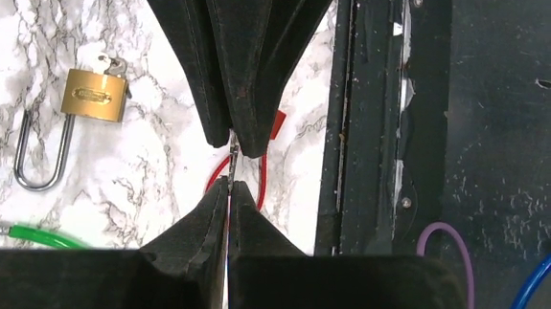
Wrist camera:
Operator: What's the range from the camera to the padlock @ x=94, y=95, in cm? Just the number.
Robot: 37.0
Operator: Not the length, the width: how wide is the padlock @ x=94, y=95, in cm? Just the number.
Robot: 5.8
